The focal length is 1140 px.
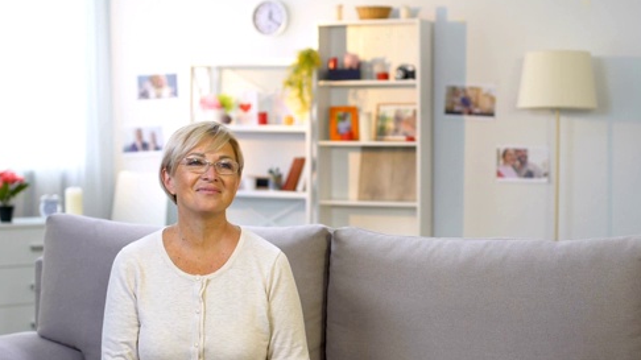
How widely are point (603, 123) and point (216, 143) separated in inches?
161

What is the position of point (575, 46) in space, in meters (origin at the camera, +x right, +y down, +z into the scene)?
(1.42, -0.74, 6.36)

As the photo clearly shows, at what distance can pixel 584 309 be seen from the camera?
2.84 metres

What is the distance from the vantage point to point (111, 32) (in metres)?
7.28

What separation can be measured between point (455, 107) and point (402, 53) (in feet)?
1.43

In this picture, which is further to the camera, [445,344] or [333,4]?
[333,4]

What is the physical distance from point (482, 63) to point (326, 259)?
3638 mm

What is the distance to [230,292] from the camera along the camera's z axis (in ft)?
8.74

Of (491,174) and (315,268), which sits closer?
(315,268)

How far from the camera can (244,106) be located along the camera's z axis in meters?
6.88

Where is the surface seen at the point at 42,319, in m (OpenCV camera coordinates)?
(-0.82, 0.41, 3.34)

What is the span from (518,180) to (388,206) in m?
0.76

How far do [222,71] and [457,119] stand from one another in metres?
1.47

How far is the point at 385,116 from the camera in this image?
21.6ft

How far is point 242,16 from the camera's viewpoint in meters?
7.02

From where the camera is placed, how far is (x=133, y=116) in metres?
7.30

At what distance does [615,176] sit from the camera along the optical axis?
6343 mm

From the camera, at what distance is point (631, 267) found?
2822 millimetres

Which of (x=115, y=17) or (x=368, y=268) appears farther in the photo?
(x=115, y=17)

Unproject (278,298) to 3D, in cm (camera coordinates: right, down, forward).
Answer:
(-10, 28, 268)

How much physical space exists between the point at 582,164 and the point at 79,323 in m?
3.85
